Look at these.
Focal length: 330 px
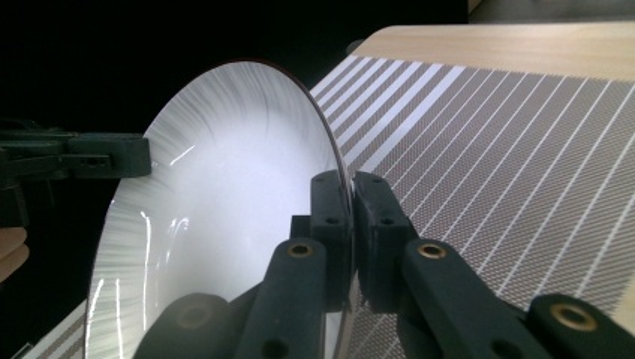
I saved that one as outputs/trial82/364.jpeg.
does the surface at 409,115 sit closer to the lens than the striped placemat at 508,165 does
No.

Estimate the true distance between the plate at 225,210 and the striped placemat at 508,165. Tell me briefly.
About 6.9 inches, straight-line.

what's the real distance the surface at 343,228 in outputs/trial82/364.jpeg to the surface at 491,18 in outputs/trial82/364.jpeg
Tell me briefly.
It's about 71.5 inches.

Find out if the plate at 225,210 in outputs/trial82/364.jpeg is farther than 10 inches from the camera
No.

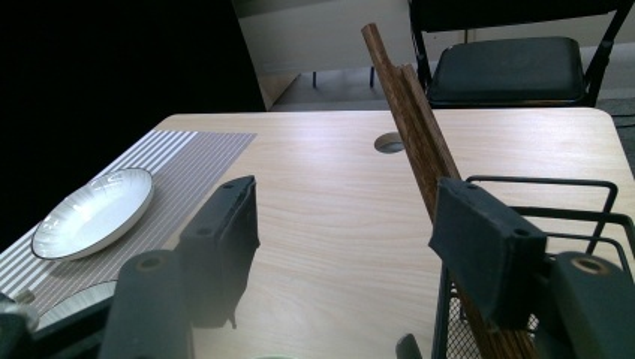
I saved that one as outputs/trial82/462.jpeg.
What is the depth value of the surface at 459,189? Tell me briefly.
Maybe 3.6 inches.

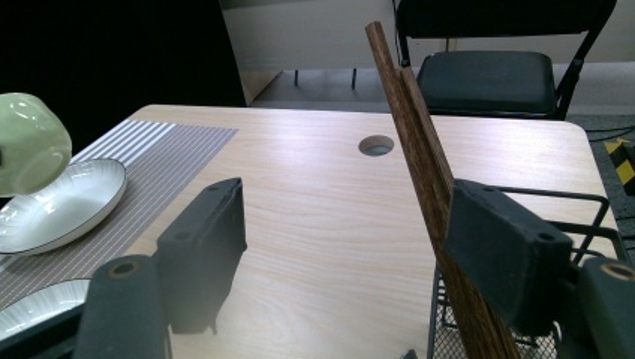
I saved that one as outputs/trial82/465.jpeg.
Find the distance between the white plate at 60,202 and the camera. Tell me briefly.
19.1 inches.

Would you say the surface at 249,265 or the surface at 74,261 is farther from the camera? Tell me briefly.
The farther one is the surface at 74,261.

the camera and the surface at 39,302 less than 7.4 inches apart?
No.

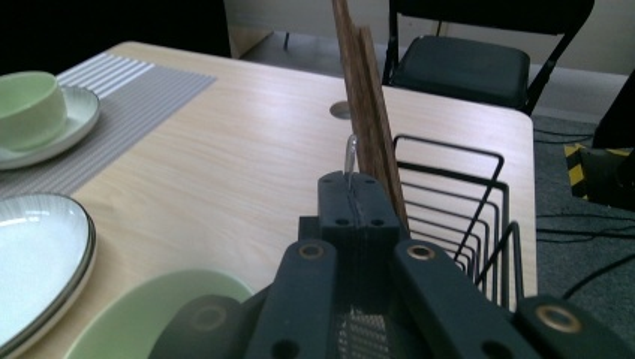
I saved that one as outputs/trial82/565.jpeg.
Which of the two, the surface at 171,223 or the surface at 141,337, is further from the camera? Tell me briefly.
The surface at 171,223.

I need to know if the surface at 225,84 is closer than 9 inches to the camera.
No.

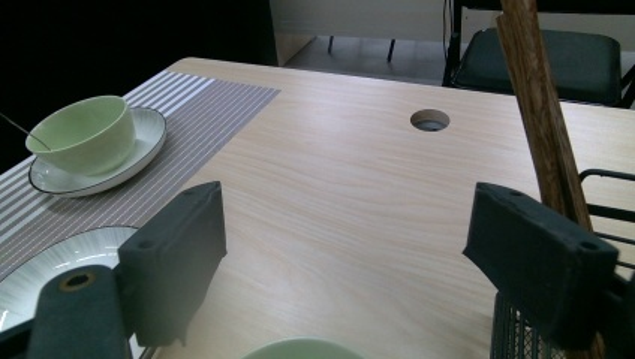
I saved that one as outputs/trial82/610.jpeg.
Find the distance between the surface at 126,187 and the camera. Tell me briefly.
Maybe 16.5 inches.

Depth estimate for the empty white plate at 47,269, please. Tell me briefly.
Approximately 12.0 inches.

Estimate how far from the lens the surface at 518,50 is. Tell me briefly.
It's 5.2 inches away.

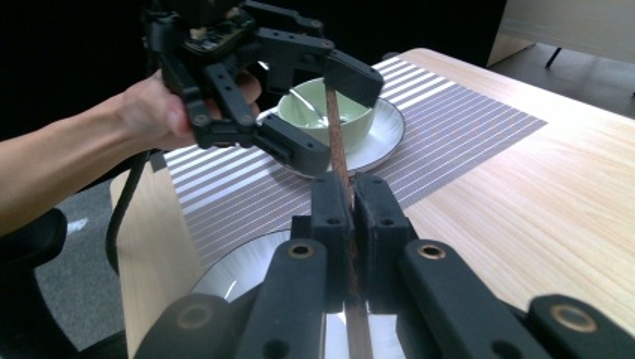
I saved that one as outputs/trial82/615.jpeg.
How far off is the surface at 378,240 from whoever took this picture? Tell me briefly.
Somewhere near 3.0 inches.

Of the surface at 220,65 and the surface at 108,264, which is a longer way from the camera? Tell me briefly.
The surface at 108,264, it's more distant.

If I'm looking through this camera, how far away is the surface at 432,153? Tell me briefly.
Roughly 16.0 inches from the viewpoint.

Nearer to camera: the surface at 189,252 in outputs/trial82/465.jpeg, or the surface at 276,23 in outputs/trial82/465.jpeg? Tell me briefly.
The surface at 189,252 in outputs/trial82/465.jpeg is in front.

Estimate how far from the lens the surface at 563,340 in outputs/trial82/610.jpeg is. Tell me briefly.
2.6 inches, roughly.

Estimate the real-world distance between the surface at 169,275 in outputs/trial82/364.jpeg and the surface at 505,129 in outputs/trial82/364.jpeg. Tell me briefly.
Around 9.2 inches, point to point.

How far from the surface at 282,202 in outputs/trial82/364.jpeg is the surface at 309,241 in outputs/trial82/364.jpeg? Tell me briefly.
It comes to 3.8 inches.

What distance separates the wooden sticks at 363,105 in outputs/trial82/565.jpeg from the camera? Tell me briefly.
About 7.6 inches from the camera.

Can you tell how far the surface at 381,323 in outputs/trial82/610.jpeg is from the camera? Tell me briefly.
It's about 10.1 inches away.

